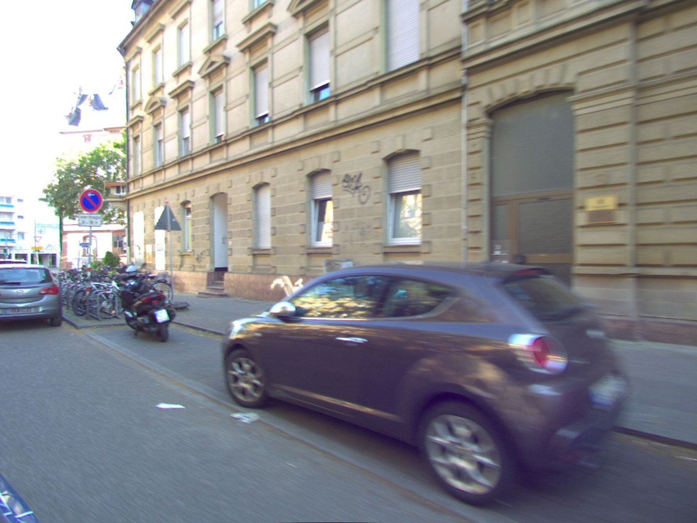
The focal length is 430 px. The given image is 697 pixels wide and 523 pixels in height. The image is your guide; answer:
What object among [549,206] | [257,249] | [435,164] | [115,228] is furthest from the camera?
[115,228]

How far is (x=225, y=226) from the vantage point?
16963mm

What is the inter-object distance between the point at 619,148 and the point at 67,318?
12810 mm

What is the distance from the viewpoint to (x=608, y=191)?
6746 millimetres

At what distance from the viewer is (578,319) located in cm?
277

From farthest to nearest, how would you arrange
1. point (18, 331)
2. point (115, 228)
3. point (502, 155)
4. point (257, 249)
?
point (115, 228)
point (257, 249)
point (18, 331)
point (502, 155)

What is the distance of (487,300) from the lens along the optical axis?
9.22 ft

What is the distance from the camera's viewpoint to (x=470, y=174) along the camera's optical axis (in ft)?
27.4

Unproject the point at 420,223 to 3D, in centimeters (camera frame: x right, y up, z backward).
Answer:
(162, 85, -990)

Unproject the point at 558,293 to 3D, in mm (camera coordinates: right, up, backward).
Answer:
(1386, -203, -2924)

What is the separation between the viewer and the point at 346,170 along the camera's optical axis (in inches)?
434

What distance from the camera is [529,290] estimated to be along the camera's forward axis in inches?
112

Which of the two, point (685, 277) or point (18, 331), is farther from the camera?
point (18, 331)

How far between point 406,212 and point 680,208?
5188 millimetres

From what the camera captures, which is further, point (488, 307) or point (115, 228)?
point (115, 228)

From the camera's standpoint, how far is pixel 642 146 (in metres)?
6.55

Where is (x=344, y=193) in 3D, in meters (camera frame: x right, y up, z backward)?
(-0.11, 1.68, -11.06)

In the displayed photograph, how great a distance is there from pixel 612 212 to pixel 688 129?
138cm

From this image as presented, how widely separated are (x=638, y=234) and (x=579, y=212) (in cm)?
92

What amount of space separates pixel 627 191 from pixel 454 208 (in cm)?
303

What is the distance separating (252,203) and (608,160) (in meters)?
10.4

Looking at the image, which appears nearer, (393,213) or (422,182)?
(422,182)

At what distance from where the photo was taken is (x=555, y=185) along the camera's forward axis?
7.50 m
